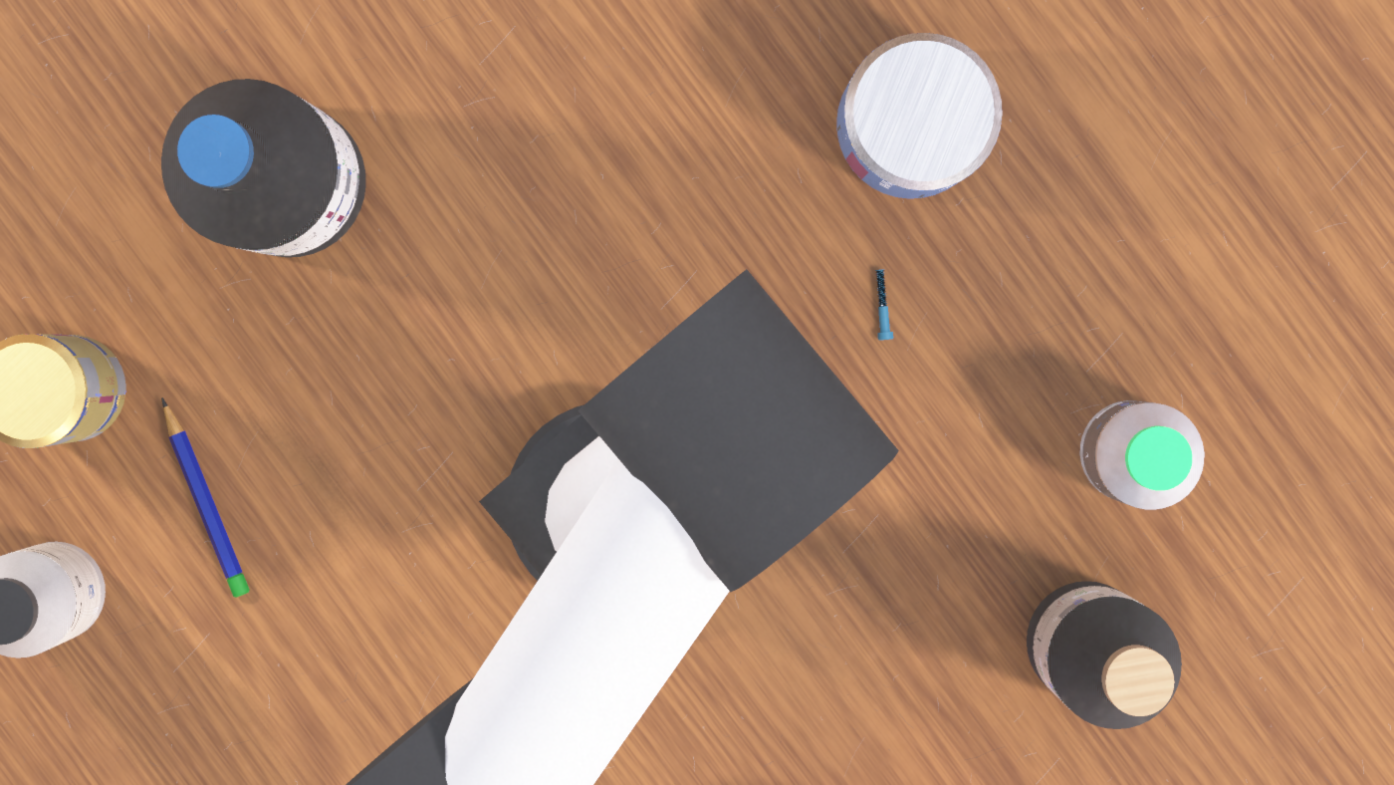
**Question:** camera to the bolt seen at (883, 309) distance pls
Measure in metres.
**Answer:** approximately 1.90 metres

**Question:** What's the camera's distance to the spot at (515, 708) (metres)?
**Answer:** approximately 1.41 metres

**Question:** Could you work out the distance between the can seen at (919, 116) and the bottle seen at (1104, 654) (metres)?
**Answer:** approximately 0.27 metres

**Question:** From this vantage point, how far off is the bottle seen at (1104, 654) (metres)?
**Answer:** approximately 1.71 metres

**Question:** Estimate the distance from the camera to the can seen at (919, 116). Measure in metres.
**Answer:** approximately 1.80 metres

